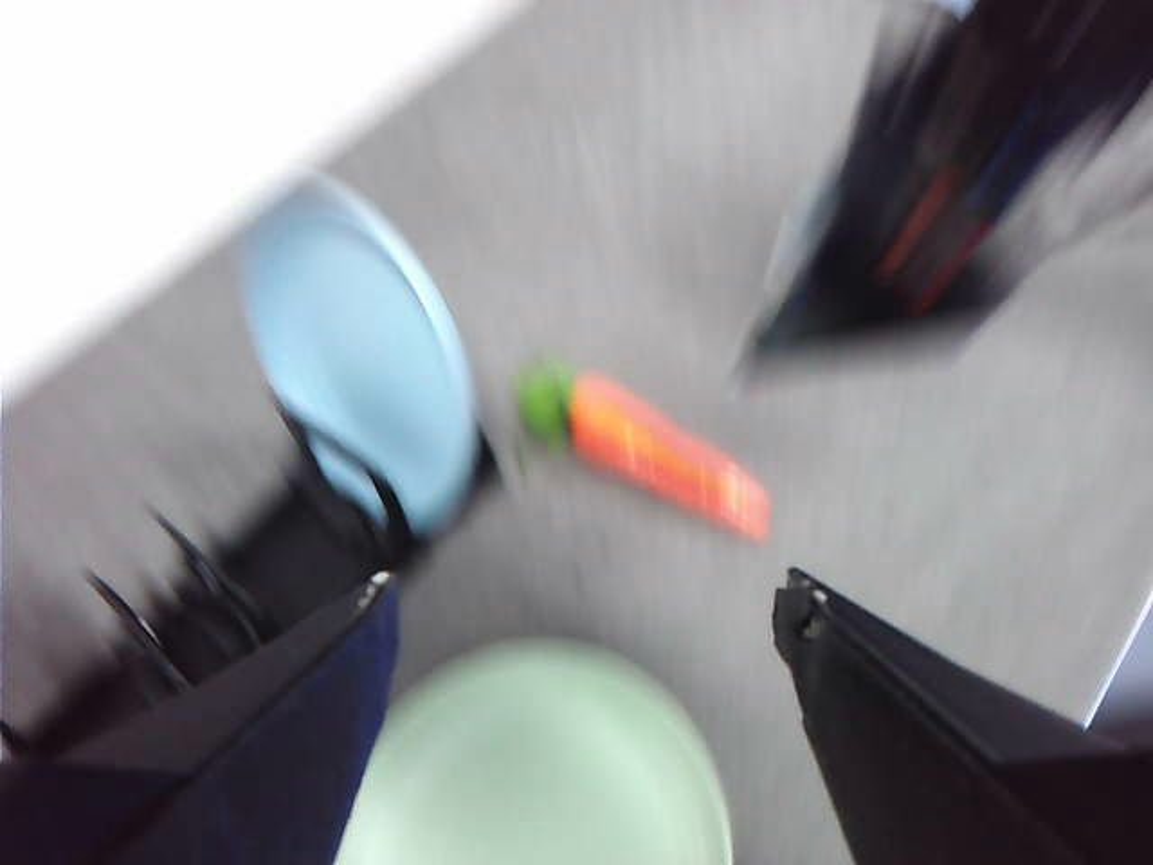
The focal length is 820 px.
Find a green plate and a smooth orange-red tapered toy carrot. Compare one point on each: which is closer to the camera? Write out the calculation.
Green plate: pixel (537, 752), depth ≈ 42.7 cm
Smooth orange-red tapered toy carrot: pixel (582, 409), depth ≈ 52.0 cm
Comparison: 42.7 < 52.0
Closer: green plate
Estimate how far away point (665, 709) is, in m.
0.42
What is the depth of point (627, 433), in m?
0.51
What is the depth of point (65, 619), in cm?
54.3
